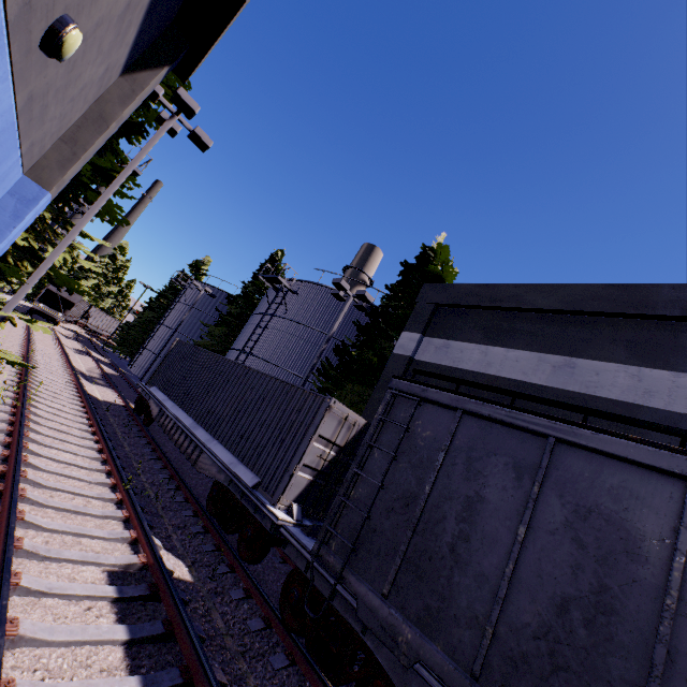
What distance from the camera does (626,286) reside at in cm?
976

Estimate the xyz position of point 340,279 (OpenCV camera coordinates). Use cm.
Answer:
(-12, -295, 1586)

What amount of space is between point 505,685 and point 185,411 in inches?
457

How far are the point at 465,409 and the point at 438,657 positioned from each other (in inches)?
123

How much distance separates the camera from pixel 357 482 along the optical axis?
237 inches

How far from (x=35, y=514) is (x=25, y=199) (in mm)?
5960

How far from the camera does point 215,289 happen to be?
3788cm

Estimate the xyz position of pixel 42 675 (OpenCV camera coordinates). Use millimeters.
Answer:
(-2969, 3276, 3387)

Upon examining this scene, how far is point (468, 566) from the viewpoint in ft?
14.5

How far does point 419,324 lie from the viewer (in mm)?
13867

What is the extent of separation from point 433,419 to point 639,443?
2641mm

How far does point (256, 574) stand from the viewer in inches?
297

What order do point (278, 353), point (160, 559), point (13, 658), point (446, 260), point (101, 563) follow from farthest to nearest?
point (278, 353), point (446, 260), point (160, 559), point (101, 563), point (13, 658)

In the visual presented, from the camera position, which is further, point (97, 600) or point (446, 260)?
point (446, 260)

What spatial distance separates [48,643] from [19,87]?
6125 mm

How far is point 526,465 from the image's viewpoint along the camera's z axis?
15.1ft

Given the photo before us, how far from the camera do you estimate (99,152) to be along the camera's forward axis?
1073cm

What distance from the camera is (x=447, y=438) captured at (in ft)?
17.8

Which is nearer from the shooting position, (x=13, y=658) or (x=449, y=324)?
(x=13, y=658)

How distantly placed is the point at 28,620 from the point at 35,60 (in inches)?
239

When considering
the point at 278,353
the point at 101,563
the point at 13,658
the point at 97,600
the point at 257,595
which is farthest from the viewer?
the point at 278,353

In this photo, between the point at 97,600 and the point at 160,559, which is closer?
the point at 97,600

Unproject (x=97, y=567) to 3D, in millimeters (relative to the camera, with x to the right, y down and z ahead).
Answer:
(-3760, 3416, 5242)
